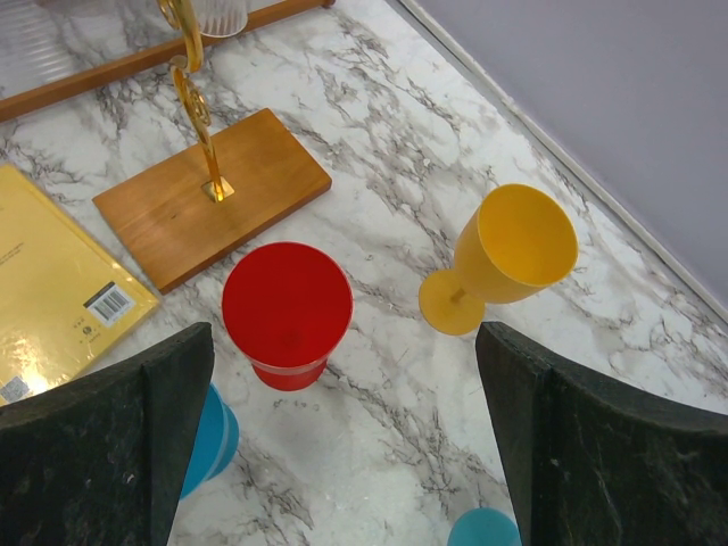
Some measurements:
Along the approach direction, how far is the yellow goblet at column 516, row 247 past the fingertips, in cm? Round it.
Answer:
Roughly 18 centimetres.
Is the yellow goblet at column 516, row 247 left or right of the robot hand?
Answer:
Right, judging by the image.
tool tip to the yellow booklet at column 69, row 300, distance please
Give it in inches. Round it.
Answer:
I'd put it at 14 inches.
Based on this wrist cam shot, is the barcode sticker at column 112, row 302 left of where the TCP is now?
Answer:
Yes
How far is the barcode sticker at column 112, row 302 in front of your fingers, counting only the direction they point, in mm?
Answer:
The barcode sticker at column 112, row 302: 165 millimetres.
